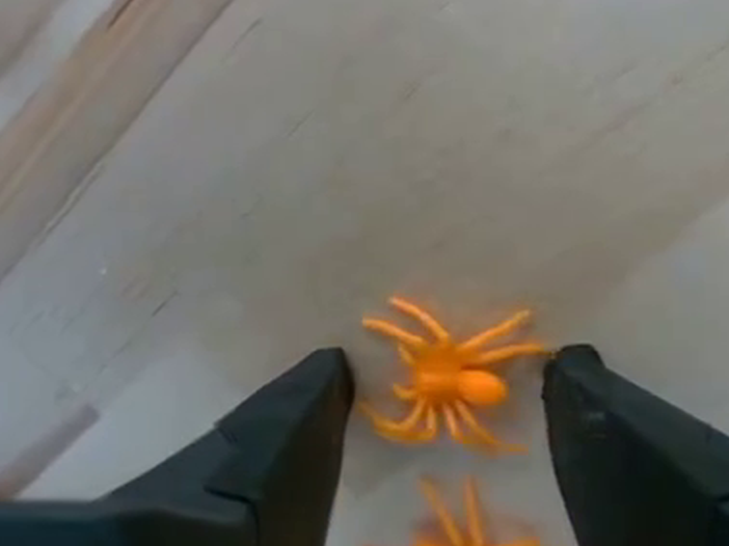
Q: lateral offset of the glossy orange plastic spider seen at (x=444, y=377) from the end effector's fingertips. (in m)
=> 0.002 metres left
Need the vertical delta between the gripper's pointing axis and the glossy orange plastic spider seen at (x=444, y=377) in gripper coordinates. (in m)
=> 0.006 metres up
